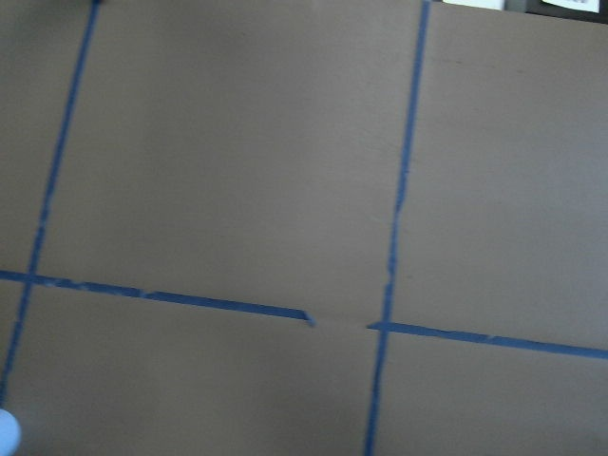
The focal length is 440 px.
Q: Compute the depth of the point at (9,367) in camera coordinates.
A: 0.466 meters
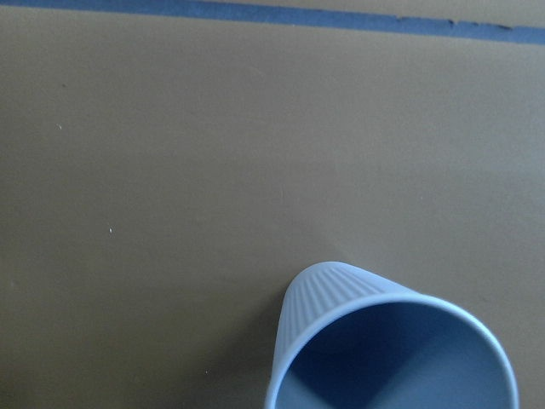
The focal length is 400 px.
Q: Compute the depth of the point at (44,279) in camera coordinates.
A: 0.224 meters
